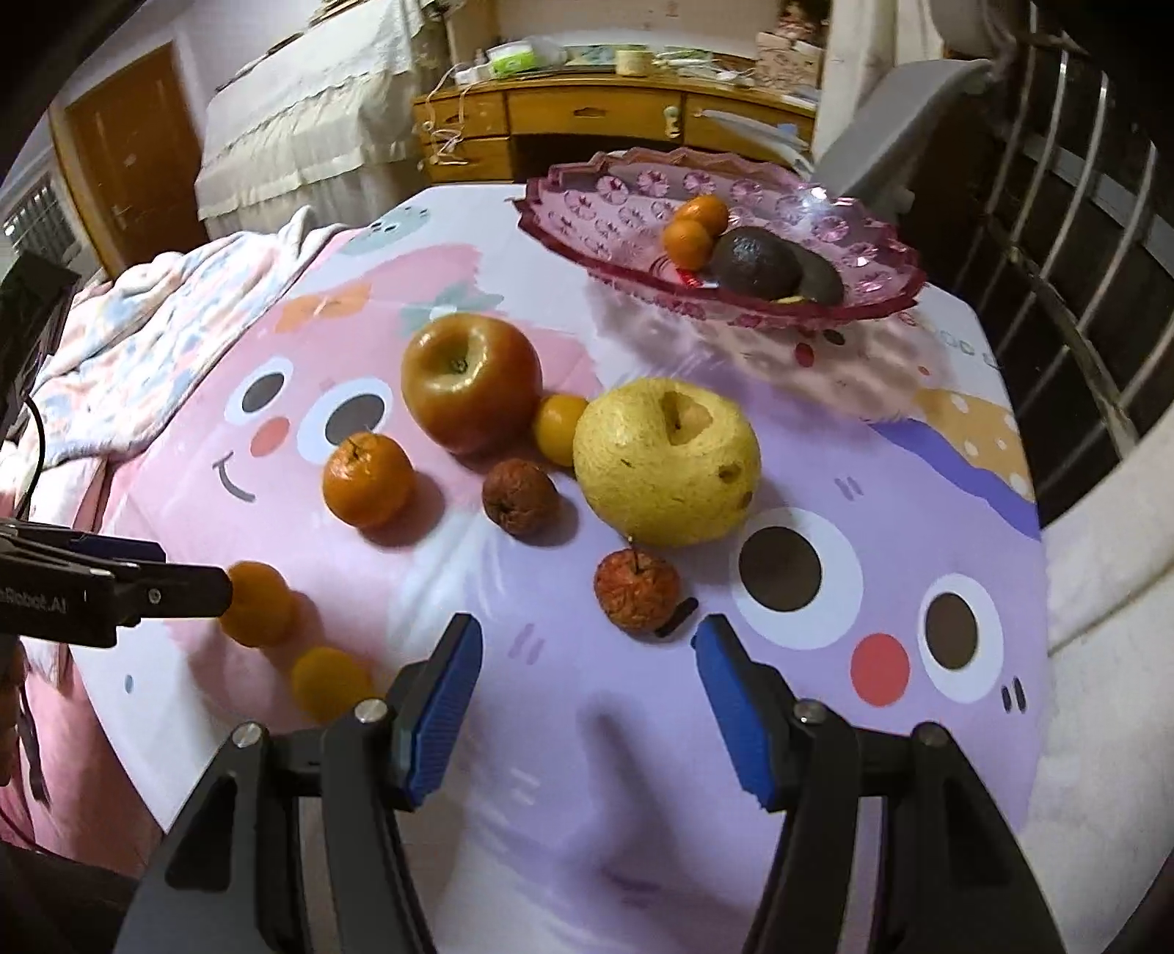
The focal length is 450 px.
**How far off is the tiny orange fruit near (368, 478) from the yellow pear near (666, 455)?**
around 123 mm

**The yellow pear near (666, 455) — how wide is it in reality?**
around 68 mm

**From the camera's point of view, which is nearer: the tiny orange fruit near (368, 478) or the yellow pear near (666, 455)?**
the yellow pear

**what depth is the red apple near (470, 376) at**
around 180 mm

